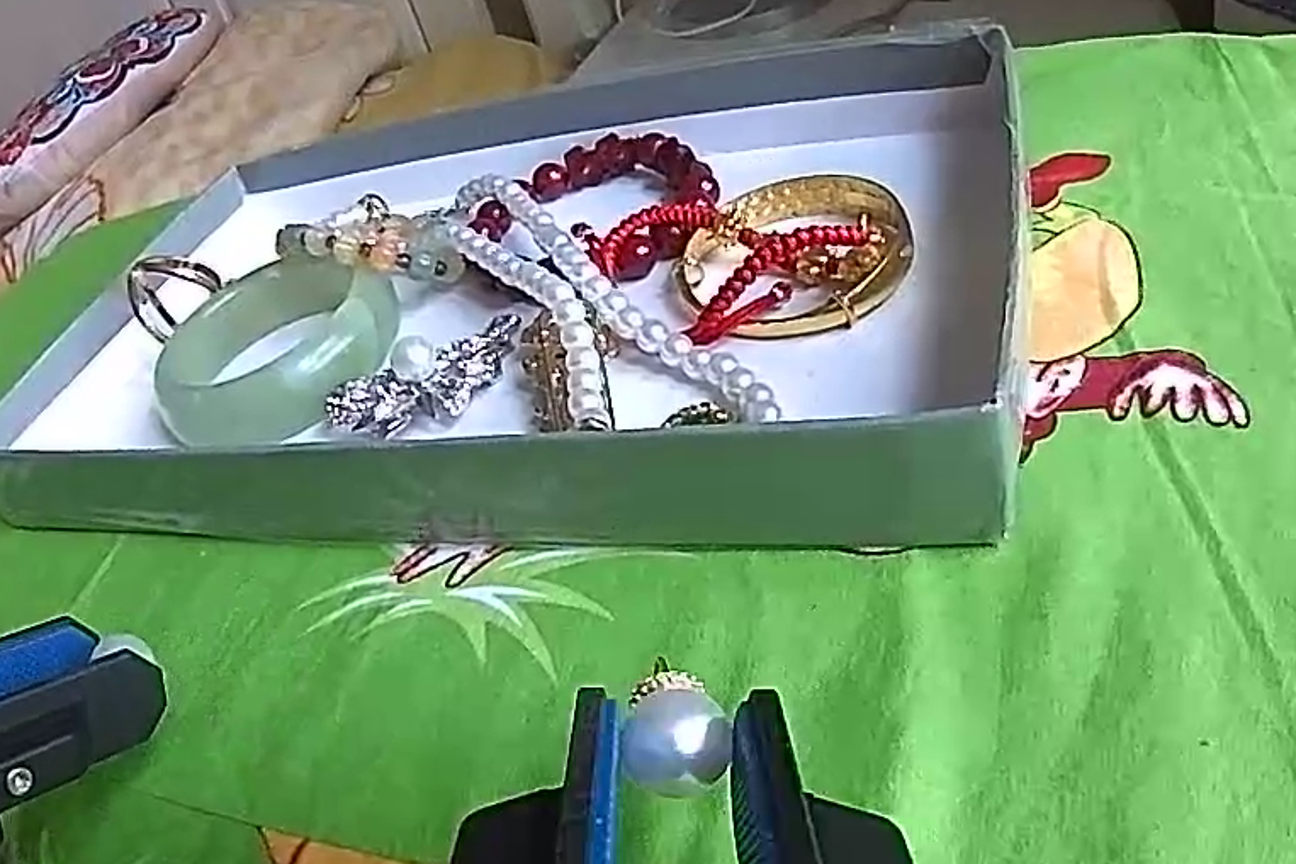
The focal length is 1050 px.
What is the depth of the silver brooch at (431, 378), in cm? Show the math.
Actual size ≈ 4.9 cm
Edges: (326, 406), (510, 358)
Size in the image = √((510 − 326)² + (406 − 358)²) = 190 px
Distance from the camera = focal length × actual size ÷ size in the image = 1050 × 4.9 ÷ 190 = 27.1 cm
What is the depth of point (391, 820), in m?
0.171
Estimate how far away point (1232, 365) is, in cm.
19.1
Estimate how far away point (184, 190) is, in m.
0.813
